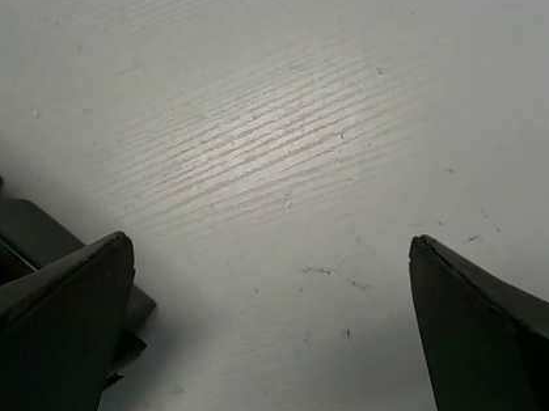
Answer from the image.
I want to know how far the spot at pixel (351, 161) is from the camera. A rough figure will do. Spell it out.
twenty-eight centimetres
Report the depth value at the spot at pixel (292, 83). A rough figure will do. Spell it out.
twenty-eight centimetres
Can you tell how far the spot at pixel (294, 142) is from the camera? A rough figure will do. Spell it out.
twenty-eight centimetres
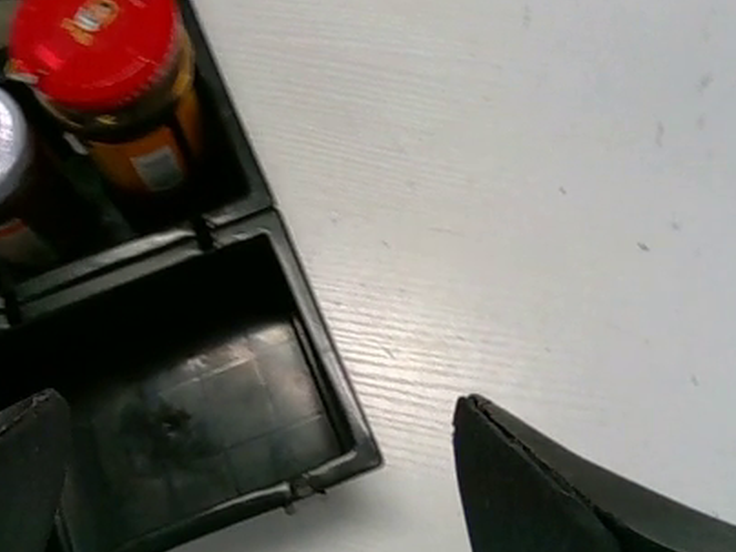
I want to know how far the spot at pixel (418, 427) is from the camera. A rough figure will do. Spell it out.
thirty-six centimetres
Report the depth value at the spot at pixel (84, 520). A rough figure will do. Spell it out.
thirty-four centimetres
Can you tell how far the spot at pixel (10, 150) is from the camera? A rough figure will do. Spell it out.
thirty centimetres
